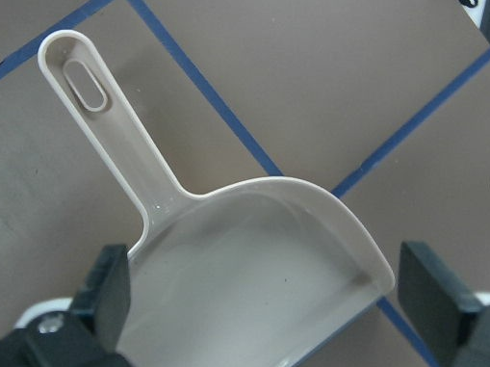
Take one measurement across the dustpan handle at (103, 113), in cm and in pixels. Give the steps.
Real span ≈ 15.9 cm
Endpoints: (51, 33), (169, 214)
Apparent span = √((169 − 51)² + (214 − 33)²) = 216 px
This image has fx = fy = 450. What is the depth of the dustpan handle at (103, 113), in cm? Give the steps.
Depth = focal length × real span / apparent span = 450 × 15.9 / 216 = 33.1 cm
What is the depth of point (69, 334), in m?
0.09
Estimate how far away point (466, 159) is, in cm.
40.0
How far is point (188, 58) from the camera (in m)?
0.35
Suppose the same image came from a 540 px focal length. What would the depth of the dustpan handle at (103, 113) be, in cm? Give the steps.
Depth = focal length × real span / apparent span = 540 × 15.9 / 216 = 39.8 cm
